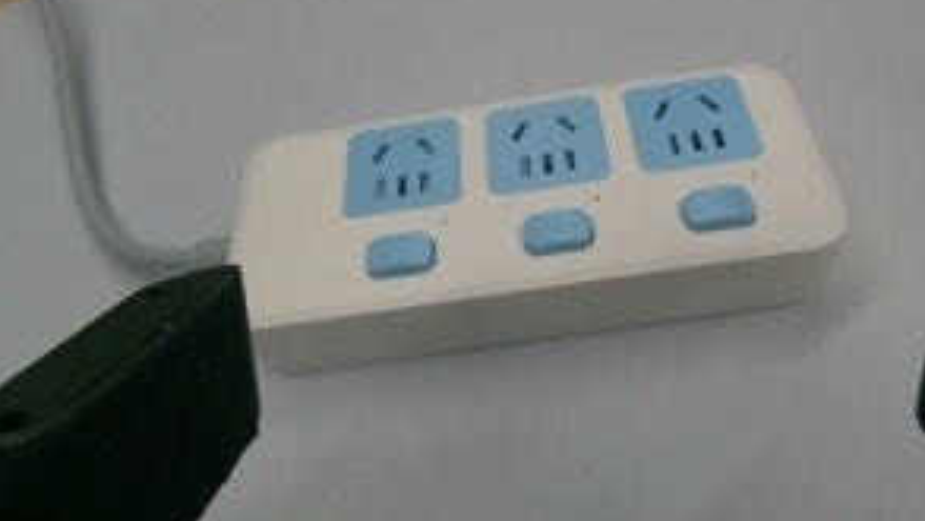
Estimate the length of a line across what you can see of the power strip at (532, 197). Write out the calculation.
Real size: about 7.2 cm
Endpoints: (518, 102), (553, 337)
Size in the image = sqrt((553 - 518)^2 + (337 - 102)^2) = 238 px
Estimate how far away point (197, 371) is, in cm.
7.8
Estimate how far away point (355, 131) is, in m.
0.212
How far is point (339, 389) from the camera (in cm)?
19.6
